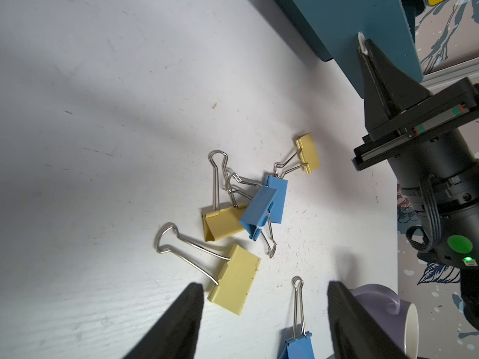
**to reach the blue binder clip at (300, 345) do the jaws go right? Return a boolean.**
True

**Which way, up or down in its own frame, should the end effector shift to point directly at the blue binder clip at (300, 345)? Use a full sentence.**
In the gripper's frame, the vertical direction toward the blue binder clip at (300, 345) is down.

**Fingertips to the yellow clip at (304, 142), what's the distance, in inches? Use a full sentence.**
Right now, the yellow clip at (304, 142) is 8.8 in from the gripper tips.

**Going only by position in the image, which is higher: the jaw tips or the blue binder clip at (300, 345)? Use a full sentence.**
The jaw tips are higher in the image.

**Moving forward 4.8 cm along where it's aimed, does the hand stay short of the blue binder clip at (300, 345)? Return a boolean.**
True

